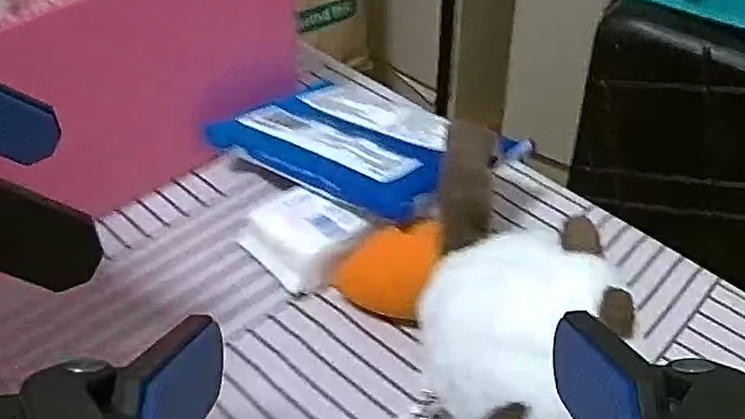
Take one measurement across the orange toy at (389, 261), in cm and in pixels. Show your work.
Physical size ≈ 3.4 cm
Edge pixels: (369, 310), (403, 227)
Size in pixels = √((403 − 369)² + (310 − 227)²) = 90 px
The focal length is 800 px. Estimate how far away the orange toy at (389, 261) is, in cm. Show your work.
Depth = focal length × physical size / size in pixels = 800 × 3.4 / 90 = 30.2 cm
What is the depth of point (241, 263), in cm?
32.6
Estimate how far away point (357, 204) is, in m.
0.31
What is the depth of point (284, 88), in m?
0.39
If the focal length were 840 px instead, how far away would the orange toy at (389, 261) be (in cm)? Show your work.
Depth = focal length × physical size / size in pixels = 840 × 3.4 / 90 = 31.7 cm
